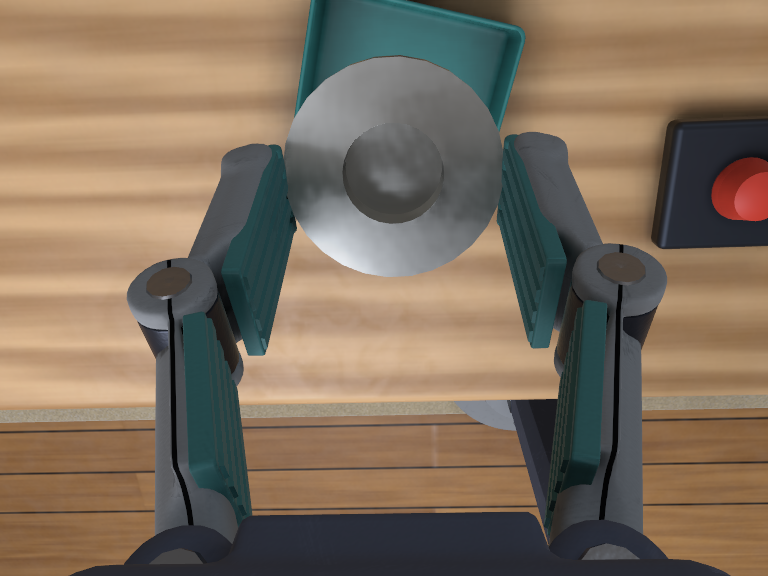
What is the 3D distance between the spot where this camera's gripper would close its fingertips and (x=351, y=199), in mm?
15

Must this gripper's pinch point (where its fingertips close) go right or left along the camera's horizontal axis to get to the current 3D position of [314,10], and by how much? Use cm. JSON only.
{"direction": "left", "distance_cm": 4.7}

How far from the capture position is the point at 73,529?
5.231 feet

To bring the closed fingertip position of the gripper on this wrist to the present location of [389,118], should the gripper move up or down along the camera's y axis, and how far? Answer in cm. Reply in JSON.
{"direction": "up", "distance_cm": 2.2}

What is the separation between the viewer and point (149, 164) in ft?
1.577

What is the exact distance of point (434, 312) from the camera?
1.729 ft

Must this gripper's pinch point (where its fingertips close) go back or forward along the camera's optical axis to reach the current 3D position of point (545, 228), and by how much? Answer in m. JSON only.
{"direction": "back", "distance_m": 0.025}

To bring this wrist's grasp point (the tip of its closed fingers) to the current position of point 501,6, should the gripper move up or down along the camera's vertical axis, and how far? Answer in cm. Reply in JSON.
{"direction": "up", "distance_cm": 18.5}

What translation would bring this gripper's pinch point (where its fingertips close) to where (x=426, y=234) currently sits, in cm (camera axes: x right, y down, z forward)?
(0.8, 0.3, 1.1)

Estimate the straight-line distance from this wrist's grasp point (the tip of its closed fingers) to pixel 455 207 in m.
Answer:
0.017

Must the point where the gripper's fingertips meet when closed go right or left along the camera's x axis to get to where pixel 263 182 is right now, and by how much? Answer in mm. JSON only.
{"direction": "left", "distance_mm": 28}

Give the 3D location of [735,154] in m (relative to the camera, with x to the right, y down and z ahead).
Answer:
(0.261, -0.099, 0.443)

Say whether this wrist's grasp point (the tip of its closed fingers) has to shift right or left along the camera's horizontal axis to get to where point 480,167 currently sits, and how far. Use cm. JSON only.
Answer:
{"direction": "right", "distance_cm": 2.0}

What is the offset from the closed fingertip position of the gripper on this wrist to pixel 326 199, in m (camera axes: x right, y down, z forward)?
(-0.016, -0.005, 0.008)

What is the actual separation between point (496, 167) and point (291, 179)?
48 millimetres

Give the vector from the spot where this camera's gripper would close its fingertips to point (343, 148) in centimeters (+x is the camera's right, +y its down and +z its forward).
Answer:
(-1.2, -1.6, 0.3)

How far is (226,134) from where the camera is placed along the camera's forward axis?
0.469 metres

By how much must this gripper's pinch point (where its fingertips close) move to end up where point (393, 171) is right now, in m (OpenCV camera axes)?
(0.000, -0.012, 0.013)

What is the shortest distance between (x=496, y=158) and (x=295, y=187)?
48mm

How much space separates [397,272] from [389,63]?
0.049 m
